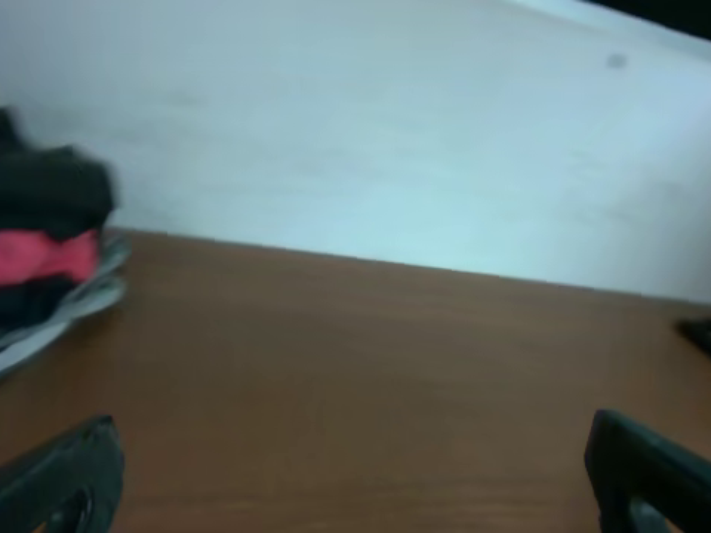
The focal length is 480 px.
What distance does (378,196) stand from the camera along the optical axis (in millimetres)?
652

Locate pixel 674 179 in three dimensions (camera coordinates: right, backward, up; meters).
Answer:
(0.493, -0.735, 0.134)

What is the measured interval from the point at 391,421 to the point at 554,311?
386mm

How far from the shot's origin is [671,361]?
647mm

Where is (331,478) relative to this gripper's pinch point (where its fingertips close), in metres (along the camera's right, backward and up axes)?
(-0.017, -0.258, -0.123)

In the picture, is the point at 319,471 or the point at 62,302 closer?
the point at 319,471

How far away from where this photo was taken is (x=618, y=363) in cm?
60.7

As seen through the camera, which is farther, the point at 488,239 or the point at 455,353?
the point at 488,239

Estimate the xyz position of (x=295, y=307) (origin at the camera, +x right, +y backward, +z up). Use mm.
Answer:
(-67, -541, -46)

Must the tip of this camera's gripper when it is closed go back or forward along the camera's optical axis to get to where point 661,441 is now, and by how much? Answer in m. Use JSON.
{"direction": "back", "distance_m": 0.018}

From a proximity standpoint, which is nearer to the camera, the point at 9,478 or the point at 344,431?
the point at 9,478

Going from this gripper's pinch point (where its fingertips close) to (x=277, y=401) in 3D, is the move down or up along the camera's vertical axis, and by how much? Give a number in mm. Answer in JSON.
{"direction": "down", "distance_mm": 81}

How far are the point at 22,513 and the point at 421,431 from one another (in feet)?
1.254

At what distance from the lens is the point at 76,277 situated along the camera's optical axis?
41.7 centimetres

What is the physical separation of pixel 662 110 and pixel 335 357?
583 mm

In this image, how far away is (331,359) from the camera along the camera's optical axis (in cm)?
47.6

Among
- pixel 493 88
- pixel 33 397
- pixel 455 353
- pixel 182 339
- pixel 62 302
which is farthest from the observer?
pixel 493 88

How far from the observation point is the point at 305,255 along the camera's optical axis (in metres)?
0.659

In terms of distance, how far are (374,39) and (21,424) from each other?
502mm

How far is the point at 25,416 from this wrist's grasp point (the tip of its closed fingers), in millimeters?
341

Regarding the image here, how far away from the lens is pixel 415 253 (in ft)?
2.327

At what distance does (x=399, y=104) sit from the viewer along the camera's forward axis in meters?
0.596

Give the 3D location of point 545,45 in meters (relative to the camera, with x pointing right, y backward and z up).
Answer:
(0.237, -0.595, 0.276)

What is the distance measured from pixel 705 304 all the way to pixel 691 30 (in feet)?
1.636

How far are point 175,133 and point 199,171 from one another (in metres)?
0.050

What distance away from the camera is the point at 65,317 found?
391mm

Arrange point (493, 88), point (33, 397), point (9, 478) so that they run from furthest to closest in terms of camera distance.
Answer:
1. point (493, 88)
2. point (33, 397)
3. point (9, 478)
